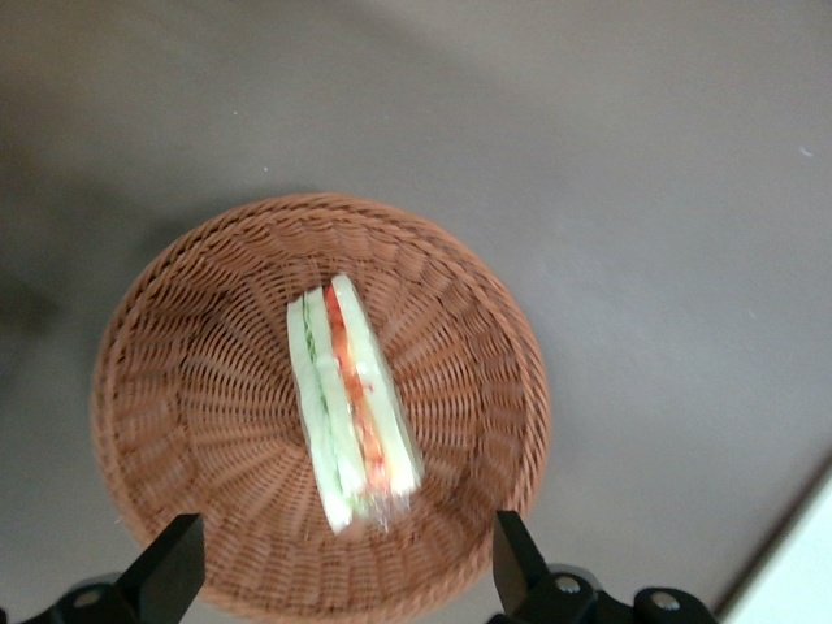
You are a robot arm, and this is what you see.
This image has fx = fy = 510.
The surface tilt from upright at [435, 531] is 41°.
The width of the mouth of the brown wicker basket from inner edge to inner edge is 268 mm.
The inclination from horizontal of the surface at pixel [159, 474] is 54°.
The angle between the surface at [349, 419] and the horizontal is 41°.
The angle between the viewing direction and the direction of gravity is 7°.
